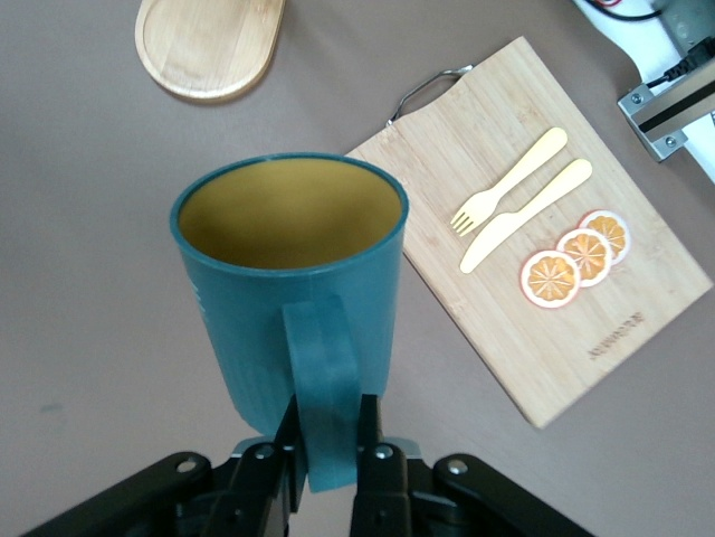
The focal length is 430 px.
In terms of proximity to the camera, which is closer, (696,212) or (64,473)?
(64,473)

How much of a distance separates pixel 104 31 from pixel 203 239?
1.361 feet

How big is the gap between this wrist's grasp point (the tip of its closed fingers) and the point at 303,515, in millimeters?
300

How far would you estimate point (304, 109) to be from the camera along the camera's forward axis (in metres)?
0.447

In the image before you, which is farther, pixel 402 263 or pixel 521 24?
pixel 521 24

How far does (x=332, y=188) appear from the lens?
6.85 inches

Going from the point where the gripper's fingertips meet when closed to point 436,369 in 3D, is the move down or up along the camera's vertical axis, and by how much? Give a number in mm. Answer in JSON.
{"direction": "down", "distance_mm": 34}

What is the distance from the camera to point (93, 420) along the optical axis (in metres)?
0.403

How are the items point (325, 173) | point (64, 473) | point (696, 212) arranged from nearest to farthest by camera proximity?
point (325, 173) → point (64, 473) → point (696, 212)

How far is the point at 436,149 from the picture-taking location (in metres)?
0.436

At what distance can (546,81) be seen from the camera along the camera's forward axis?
0.452 m

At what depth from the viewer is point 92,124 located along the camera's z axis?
1.410 ft

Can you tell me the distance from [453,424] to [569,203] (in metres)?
0.253

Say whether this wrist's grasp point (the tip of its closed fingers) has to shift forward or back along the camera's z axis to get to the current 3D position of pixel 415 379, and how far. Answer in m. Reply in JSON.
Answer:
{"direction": "forward", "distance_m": 0.265}

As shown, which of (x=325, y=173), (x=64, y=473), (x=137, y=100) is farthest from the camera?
(x=137, y=100)

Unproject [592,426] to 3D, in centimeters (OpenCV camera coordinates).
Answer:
(23.5, 15.6, 43.6)

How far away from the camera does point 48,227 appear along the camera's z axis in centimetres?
41.7

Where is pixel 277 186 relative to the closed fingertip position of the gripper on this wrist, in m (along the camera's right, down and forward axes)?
(-0.024, -0.098, 0.012)

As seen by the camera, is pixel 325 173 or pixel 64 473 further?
pixel 64 473

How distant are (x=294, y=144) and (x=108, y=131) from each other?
185 mm

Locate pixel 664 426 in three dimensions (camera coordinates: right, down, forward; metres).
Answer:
(0.312, 0.158, 0.442)

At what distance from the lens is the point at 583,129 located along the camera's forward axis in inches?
17.72

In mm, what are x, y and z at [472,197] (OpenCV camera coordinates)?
(110, -75, 430)

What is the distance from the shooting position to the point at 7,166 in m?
0.420

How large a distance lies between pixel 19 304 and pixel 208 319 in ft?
1.240

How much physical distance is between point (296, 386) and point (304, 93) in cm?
39.7

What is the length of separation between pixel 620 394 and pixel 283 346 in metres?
0.432
